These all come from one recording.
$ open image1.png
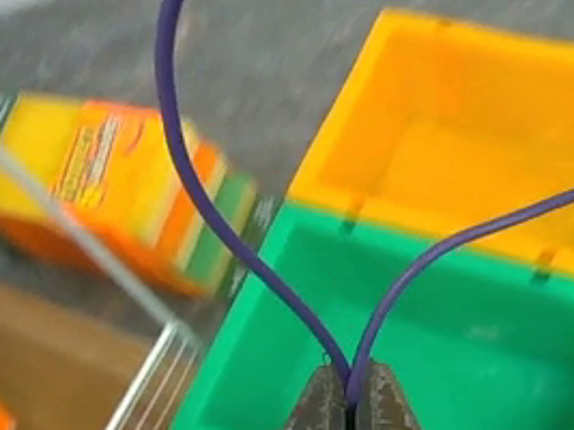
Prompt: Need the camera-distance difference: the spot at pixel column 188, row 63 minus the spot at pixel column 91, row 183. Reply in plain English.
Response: The depth gap between the spot at pixel column 91, row 183 and the farther spot at pixel column 188, row 63 is 4.8 inches.

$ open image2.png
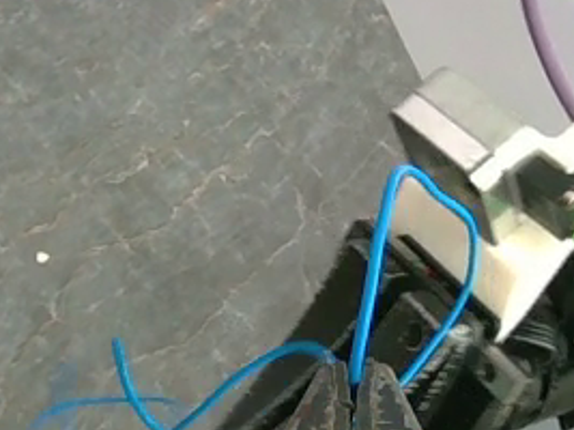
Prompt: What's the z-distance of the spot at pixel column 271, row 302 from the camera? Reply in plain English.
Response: The image puts the spot at pixel column 271, row 302 at a depth of 23.5 inches.

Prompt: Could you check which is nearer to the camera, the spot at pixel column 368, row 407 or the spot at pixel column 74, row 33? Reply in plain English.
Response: From the camera's viewpoint, the closer of the spot at pixel column 368, row 407 and the spot at pixel column 74, row 33 is the spot at pixel column 368, row 407.

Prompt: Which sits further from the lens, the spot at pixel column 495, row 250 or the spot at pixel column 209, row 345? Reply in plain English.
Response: Of the spot at pixel column 209, row 345 and the spot at pixel column 495, row 250, the one sitting further away is the spot at pixel column 209, row 345.

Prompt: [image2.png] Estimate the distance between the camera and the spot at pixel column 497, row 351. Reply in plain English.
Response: The spot at pixel column 497, row 351 lies at roughly 9.7 inches from the camera.

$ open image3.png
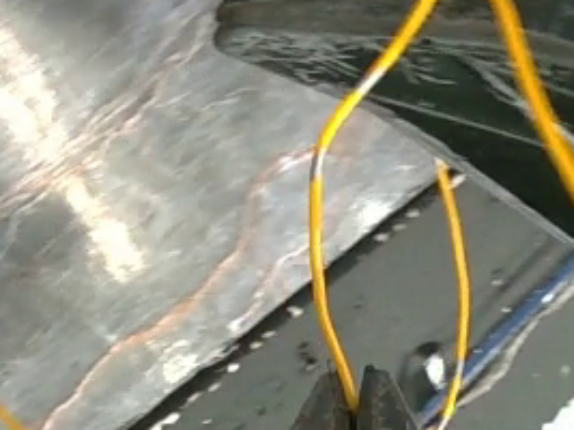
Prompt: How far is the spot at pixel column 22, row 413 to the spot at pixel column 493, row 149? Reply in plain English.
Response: The distance of the spot at pixel column 22, row 413 from the spot at pixel column 493, row 149 is about 4.2 inches.

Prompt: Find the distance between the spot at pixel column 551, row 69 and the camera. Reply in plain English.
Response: Along the camera's viewing axis, the spot at pixel column 551, row 69 is 4.5 inches out.

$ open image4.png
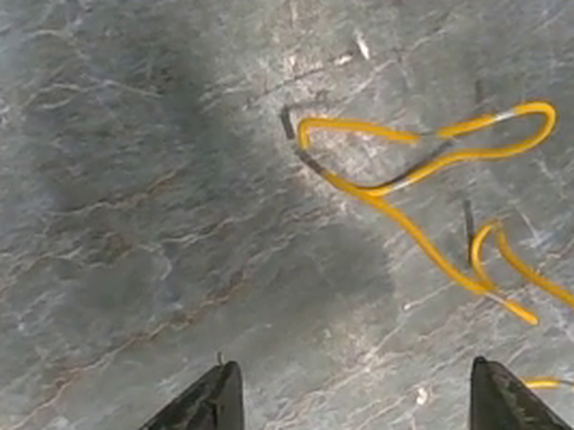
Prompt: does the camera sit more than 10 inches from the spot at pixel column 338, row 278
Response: nope

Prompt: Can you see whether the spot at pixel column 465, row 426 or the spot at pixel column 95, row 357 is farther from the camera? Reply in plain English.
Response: Checking the spot at pixel column 465, row 426 against the spot at pixel column 95, row 357, the farther from the camera turns out to be the spot at pixel column 465, row 426.

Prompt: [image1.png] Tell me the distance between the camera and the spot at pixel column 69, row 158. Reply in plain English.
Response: The depth at the spot at pixel column 69, row 158 is 17.9 inches.

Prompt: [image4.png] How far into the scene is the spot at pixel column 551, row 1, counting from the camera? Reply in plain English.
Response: The z-distance from the camera to the spot at pixel column 551, row 1 is 6.3 inches.

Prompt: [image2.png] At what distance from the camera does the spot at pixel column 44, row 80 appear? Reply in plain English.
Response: The range from the camera to the spot at pixel column 44, row 80 is 21.1 inches.

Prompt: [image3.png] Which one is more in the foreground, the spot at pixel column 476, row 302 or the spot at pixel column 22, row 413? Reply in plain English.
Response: Between the spot at pixel column 476, row 302 and the spot at pixel column 22, row 413, the one more in the foreground is the spot at pixel column 22, row 413.

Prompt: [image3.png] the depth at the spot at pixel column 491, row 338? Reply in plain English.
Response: Judging by eye, the spot at pixel column 491, row 338 is 10.3 inches from the camera.

